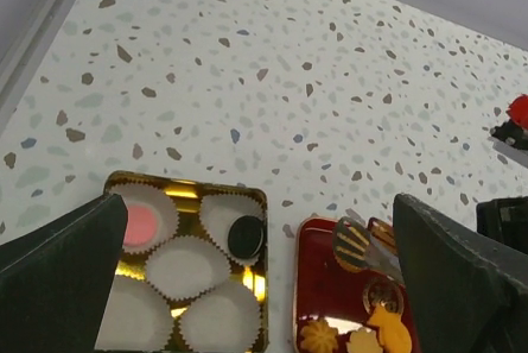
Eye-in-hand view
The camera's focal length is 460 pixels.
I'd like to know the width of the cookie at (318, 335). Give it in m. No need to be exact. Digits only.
0.04
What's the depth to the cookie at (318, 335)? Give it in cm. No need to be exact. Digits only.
49
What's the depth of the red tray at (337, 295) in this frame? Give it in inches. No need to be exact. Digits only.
21
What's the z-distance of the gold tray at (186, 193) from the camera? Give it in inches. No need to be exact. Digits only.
20
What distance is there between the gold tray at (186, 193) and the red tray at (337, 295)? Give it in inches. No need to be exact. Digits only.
8
